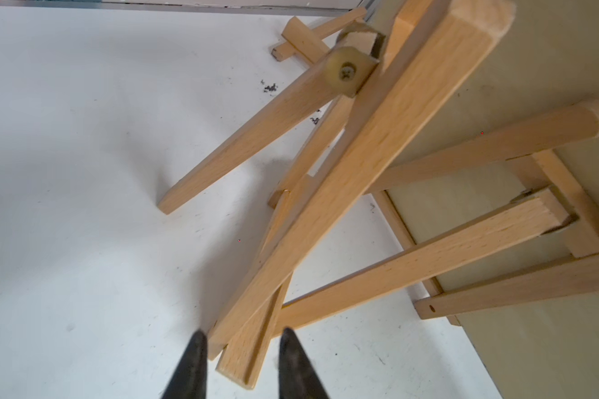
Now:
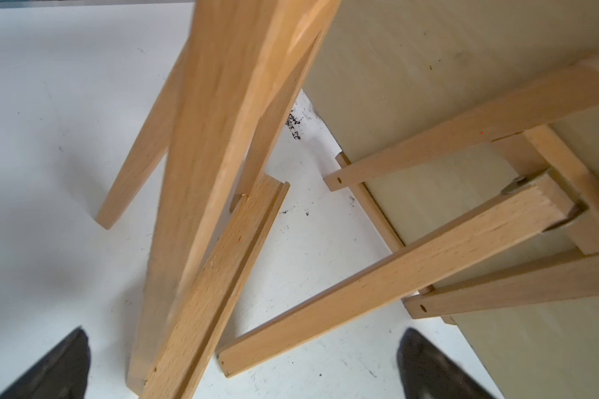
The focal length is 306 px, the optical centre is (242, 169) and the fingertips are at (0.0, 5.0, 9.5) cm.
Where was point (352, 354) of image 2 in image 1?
[364, 341]
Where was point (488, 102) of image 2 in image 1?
[505, 127]
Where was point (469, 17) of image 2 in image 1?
[494, 58]
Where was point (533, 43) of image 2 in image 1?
[545, 84]
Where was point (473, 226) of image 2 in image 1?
[485, 226]
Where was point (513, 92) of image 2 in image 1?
[526, 121]
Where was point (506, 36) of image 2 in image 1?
[524, 77]
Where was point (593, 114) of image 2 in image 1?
[587, 145]
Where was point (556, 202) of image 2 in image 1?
[554, 211]
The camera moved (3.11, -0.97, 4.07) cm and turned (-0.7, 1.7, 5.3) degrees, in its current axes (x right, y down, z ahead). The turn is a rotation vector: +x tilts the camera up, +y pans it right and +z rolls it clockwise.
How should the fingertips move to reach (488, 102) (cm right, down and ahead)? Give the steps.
In image 1: (505, 127)
Lens distortion: small
With the camera's turn undone = (505, 127) rotated by (0.7, -1.7, -5.3) degrees = (485, 101)
Parallax in x = 485 - 488 = -3 px, too small to triangulate
Estimated depth ≈ 15.4 cm
Right of the camera ≈ 12.4 cm
Down from the camera ≈ -3.2 cm
From the fingertips = (right, down, depth) - fingertips = (12.4, -3.2, 15.4) - (0.0, 5.0, 9.5) = (12.4, -8.2, 5.9) cm
Between the fingers? no
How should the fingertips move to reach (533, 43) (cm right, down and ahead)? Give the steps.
In image 1: (545, 84)
Lens distortion: small, but non-square pixels can throw off triangulation
Estimated depth ≈ 13.8 cm
Right of the camera ≈ 13.2 cm
Down from the camera ≈ -5.4 cm
From the fingertips = (right, down, depth) - fingertips = (13.2, -5.4, 13.8) - (0.0, 5.0, 9.5) = (13.2, -10.4, 4.3) cm
Between the fingers? no
